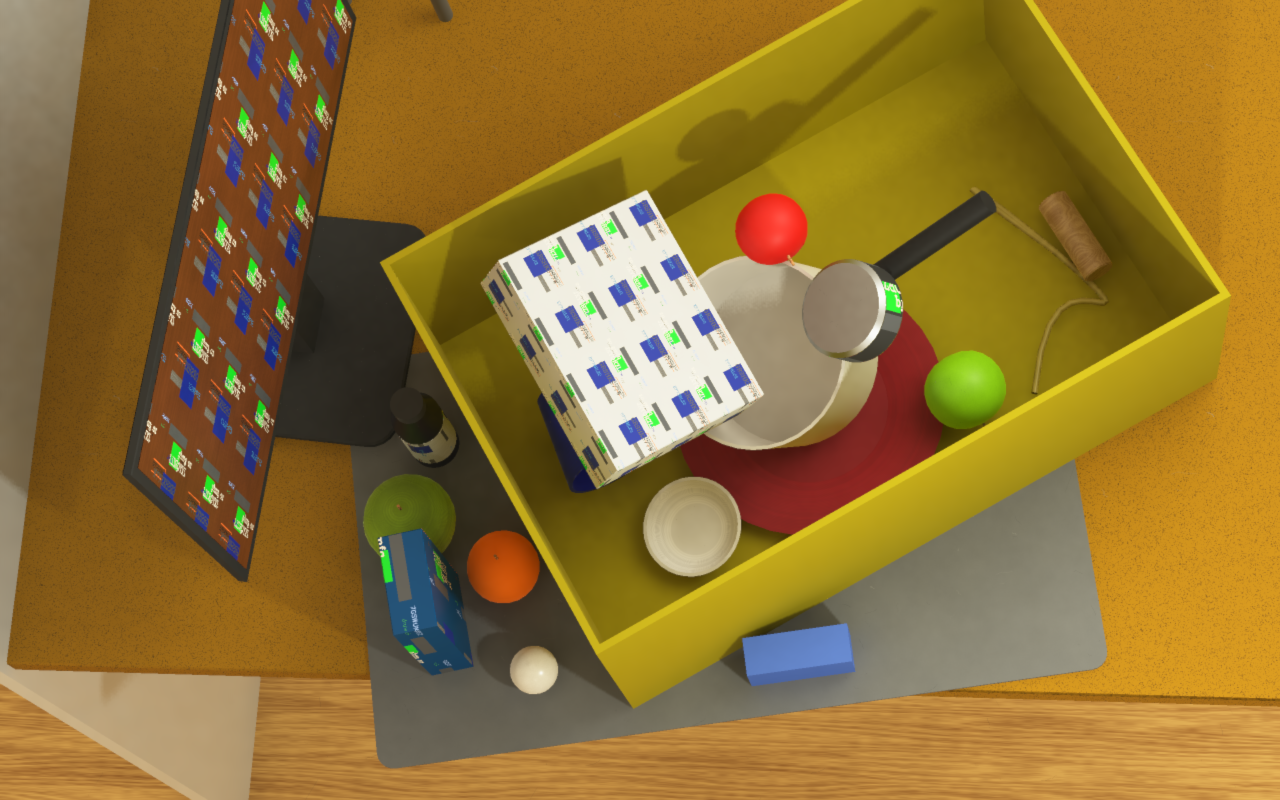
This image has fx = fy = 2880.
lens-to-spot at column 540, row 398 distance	2.60 meters
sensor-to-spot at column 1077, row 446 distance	2.55 meters
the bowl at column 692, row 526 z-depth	2.59 meters
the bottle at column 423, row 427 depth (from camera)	2.56 meters
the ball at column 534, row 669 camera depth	2.54 meters
